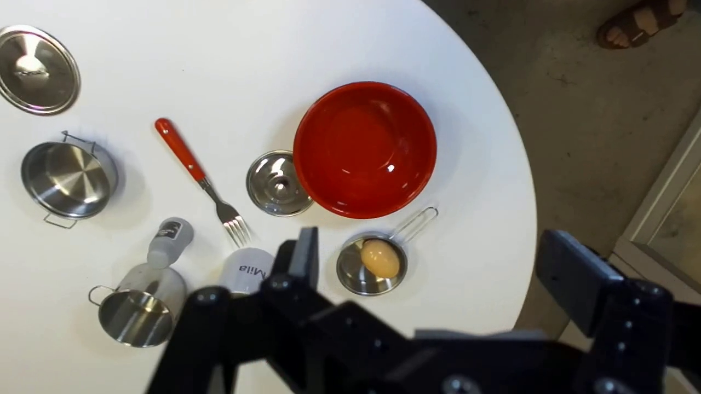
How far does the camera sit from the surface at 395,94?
Maybe 43.1 cm.
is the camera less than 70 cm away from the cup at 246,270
Yes
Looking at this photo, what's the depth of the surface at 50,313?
Roughly 59.6 cm from the viewpoint.
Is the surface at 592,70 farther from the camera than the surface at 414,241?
Yes
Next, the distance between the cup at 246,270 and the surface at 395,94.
Best guess: 28.5 cm.
